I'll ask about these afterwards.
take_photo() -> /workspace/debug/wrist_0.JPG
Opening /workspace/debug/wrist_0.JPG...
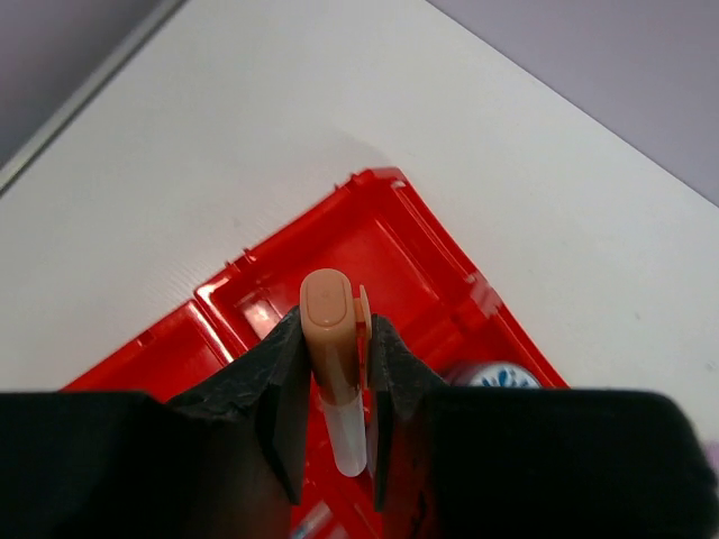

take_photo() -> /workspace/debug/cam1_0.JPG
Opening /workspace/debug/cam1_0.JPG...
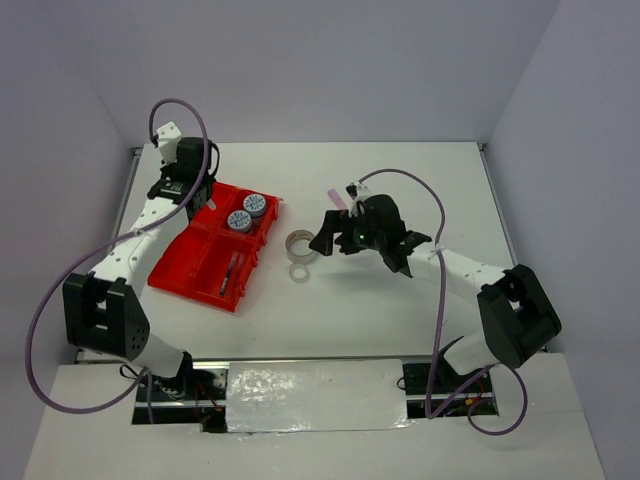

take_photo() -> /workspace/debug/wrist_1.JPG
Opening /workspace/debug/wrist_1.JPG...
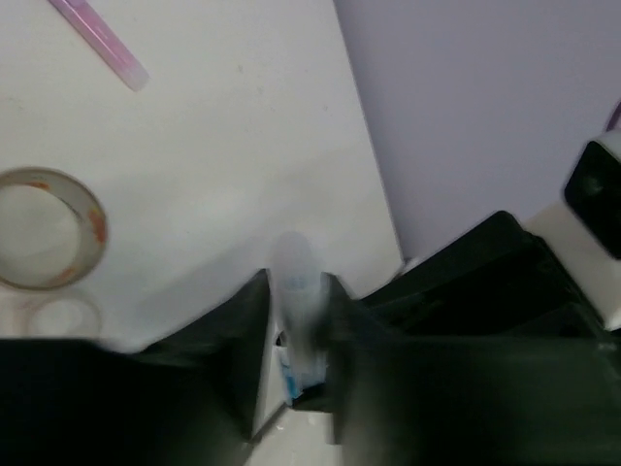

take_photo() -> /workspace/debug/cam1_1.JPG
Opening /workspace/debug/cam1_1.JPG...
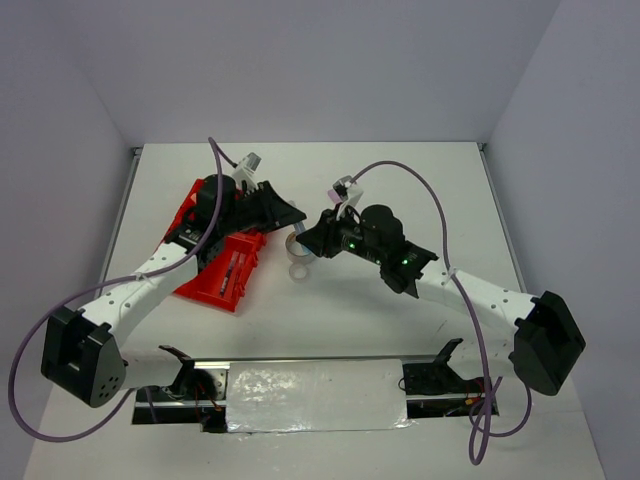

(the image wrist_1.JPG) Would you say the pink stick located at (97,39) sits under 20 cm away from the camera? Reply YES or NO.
NO
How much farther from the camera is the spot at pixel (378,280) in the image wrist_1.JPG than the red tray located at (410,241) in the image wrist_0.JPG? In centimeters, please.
34
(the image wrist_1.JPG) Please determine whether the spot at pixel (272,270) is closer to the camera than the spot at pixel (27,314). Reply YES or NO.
NO
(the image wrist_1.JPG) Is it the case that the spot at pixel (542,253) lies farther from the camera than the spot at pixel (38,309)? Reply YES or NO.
NO
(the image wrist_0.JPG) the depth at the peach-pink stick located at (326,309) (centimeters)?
13
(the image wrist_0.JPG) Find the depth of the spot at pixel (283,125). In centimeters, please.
38
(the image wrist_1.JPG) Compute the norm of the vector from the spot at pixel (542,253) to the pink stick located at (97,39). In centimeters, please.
38
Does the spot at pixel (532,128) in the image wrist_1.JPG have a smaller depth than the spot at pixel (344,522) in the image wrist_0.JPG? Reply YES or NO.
NO
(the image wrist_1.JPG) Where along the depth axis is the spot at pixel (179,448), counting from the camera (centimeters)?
6
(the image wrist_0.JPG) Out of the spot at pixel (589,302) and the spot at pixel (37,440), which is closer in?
spot at pixel (37,440)
